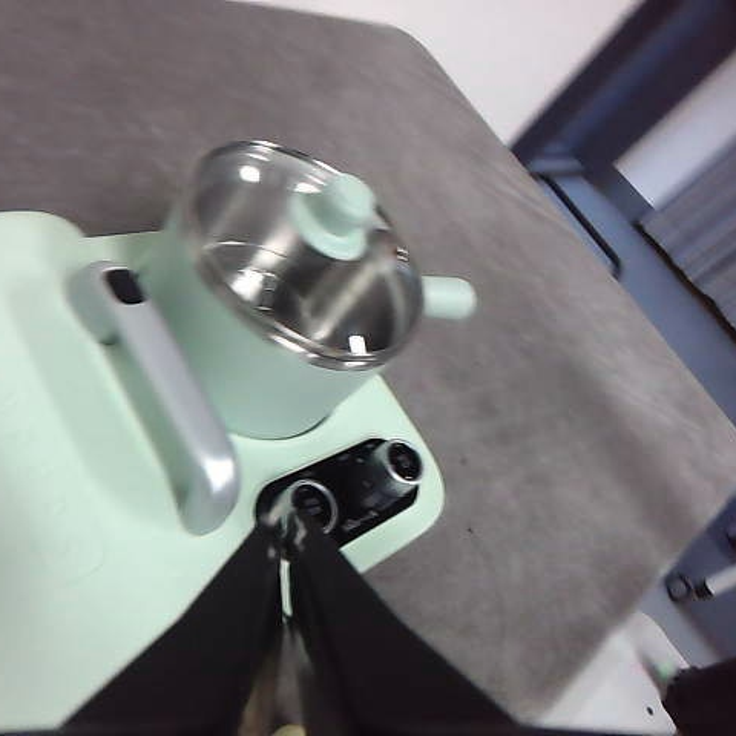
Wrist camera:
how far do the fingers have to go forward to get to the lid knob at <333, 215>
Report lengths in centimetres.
26.6cm
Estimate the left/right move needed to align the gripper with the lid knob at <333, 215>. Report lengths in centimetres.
right by 2.4cm
